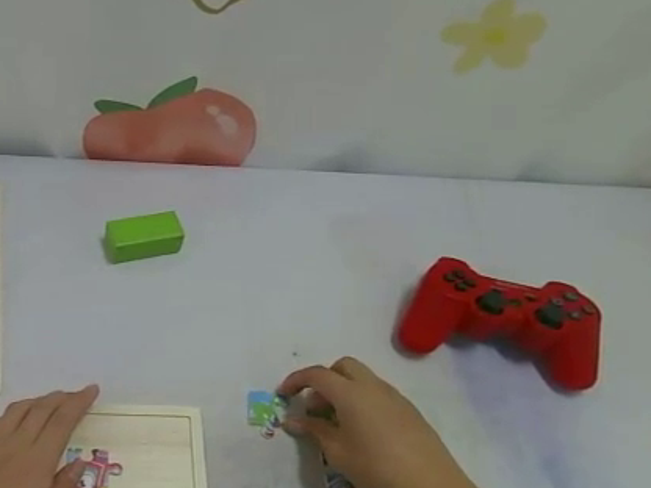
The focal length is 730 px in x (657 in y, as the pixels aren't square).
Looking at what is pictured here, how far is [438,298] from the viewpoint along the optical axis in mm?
630

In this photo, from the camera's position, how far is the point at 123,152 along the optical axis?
0.656 m

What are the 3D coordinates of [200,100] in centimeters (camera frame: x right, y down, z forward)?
(-10.4, -13.4, 62.1)

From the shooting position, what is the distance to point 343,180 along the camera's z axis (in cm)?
75.8

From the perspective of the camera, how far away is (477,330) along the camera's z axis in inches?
25.16

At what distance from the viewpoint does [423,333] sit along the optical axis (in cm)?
63.3

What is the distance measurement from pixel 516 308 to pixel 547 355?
0.162ft

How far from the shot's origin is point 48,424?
0.457 meters

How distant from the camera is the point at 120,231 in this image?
595mm

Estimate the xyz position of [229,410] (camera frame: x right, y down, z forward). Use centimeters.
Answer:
(-6.9, 13.9, 54.9)

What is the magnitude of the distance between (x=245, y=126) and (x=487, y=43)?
19.8cm

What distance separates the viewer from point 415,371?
626 mm

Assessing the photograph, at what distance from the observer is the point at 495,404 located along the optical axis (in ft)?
2.075

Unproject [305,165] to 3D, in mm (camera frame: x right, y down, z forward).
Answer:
(-21, -85, 747)

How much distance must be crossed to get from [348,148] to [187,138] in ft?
0.528
